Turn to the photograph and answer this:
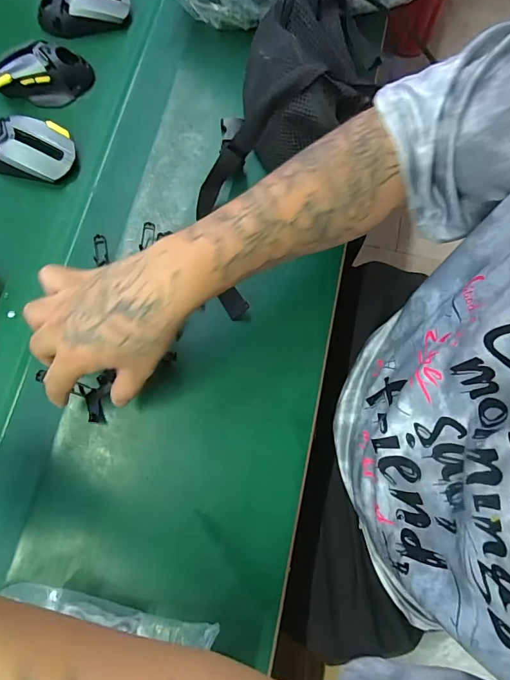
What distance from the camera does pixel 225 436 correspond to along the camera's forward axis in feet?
1.296

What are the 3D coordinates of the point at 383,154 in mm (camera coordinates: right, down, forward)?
(97, -140, 305)

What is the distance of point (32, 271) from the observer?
445 millimetres

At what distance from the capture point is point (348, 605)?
465 mm

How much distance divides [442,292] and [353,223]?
0.110 meters

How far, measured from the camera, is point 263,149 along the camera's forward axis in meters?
0.457

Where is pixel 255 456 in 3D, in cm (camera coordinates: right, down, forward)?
(0.0, 11.7, 39.2)

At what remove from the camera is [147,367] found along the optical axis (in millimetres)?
317

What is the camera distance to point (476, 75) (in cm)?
26.1

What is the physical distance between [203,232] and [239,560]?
29.8cm

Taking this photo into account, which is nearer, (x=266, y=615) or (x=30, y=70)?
(x=266, y=615)

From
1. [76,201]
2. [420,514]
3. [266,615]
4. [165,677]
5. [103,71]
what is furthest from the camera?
[103,71]

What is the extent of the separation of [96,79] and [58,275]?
0.334 meters

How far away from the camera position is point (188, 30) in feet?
1.715

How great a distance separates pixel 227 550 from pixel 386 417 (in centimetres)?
19.4

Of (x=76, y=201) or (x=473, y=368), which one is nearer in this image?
(x=473, y=368)

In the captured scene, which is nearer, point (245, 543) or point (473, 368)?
point (473, 368)

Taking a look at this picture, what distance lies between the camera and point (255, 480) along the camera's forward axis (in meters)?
0.387

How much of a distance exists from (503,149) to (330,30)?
11.82 inches

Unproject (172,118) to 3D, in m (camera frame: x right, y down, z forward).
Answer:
(-0.100, -0.267, 0.486)

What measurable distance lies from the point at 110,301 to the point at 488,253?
0.291 m

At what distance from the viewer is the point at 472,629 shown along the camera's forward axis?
0.779 ft

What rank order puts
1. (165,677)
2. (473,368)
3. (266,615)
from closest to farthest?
(165,677)
(473,368)
(266,615)
